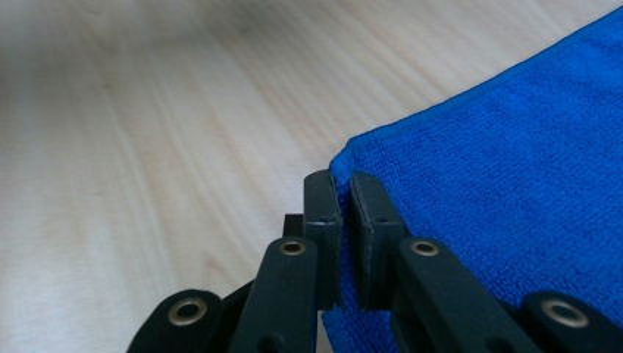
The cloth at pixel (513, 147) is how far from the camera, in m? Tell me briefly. The cloth at pixel (513, 147) has a depth from the camera of 0.127 meters.
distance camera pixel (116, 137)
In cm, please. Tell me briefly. From where the picture was taken, pixel (116, 137) is about 15.3 centimeters away.
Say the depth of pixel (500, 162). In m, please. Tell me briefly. The camera sees pixel (500, 162) at a depth of 0.122 meters.
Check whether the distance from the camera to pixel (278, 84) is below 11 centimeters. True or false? False
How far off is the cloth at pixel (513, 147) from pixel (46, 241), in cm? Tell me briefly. The direct distance between pixel (46, 241) and the cloth at pixel (513, 147) works out to 19.3 centimeters.
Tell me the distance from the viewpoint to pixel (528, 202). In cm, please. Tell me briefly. The range from the camera to pixel (528, 202) is 10.8 centimeters.
